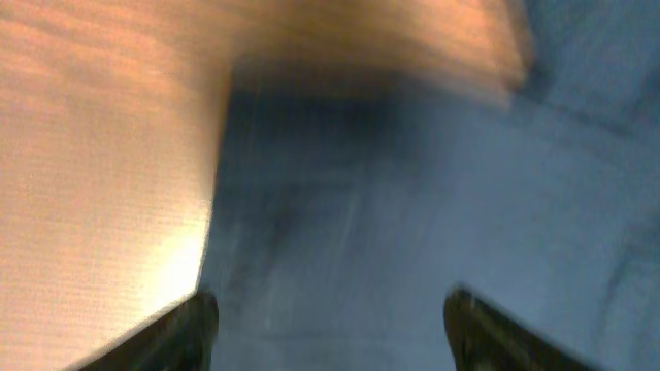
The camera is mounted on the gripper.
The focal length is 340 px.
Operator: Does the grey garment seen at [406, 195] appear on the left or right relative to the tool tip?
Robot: right
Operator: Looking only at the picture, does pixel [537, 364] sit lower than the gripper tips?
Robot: yes
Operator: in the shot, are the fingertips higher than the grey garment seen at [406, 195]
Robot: no
